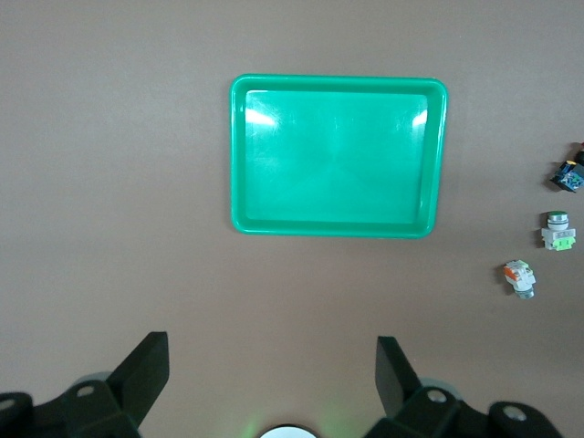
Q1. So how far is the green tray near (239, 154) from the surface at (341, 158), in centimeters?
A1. 16.8 centimeters

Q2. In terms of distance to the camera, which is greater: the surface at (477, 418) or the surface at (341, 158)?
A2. the surface at (341, 158)

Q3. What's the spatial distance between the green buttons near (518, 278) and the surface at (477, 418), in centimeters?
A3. 59.8 centimeters

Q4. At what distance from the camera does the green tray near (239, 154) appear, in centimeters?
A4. 57.5 centimeters

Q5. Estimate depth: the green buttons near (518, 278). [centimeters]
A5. 59.9 centimeters

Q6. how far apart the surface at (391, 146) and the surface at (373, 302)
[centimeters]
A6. 28.0 centimeters

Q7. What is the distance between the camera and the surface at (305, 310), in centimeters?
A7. 65.3 centimeters

